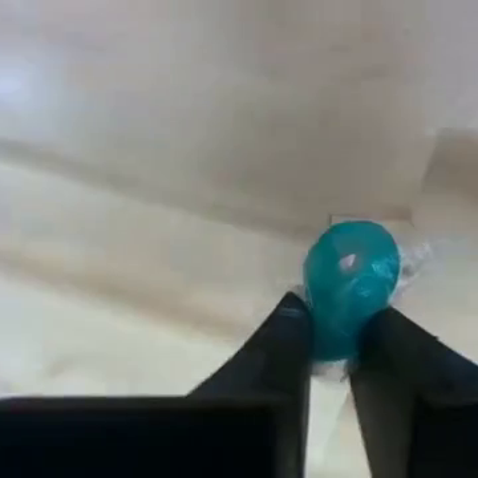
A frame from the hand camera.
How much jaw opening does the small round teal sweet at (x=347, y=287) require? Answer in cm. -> Roughly 1.9 cm.
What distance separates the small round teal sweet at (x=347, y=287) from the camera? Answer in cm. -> 9.1 cm, roughly.
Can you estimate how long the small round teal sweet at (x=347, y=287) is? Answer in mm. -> around 31 mm
